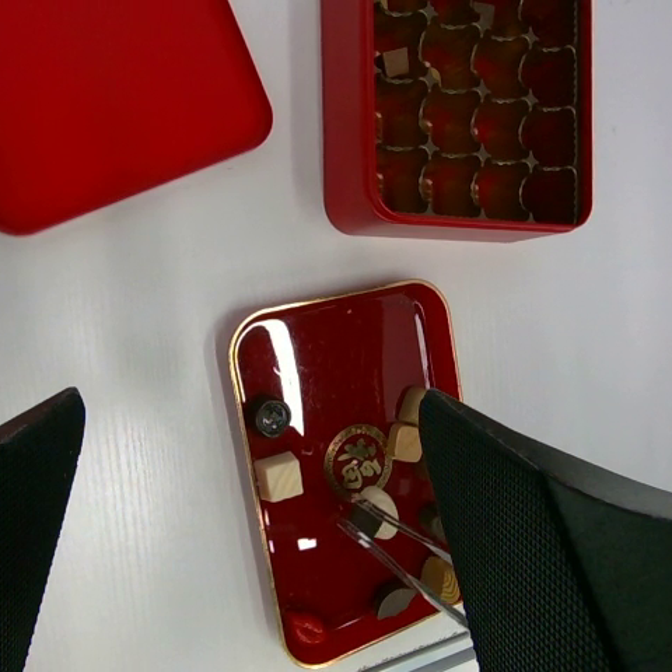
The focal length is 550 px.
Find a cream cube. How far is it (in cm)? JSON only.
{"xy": [279, 476], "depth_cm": 34.7}
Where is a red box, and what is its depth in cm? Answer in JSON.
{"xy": [346, 140], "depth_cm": 34.3}
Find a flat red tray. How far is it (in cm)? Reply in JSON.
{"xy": [80, 98], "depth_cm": 31.3}
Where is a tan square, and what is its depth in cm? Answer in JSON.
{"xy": [395, 62], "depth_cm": 34.9}
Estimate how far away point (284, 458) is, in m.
0.355
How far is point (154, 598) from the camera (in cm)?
33.8
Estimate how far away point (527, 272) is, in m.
0.440
